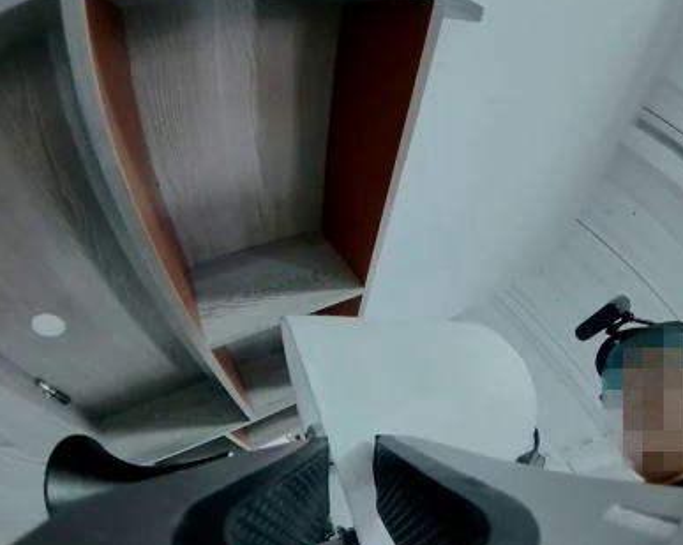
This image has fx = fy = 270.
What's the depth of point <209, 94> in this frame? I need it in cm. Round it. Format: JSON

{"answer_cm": 23}

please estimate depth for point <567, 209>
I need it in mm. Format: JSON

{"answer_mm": 968}

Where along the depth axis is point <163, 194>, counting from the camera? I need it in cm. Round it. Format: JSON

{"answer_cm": 27}

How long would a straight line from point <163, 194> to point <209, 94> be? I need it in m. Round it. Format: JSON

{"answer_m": 0.12}

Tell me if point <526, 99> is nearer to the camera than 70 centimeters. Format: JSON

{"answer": true}

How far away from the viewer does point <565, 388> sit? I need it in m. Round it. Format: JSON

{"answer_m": 1.23}

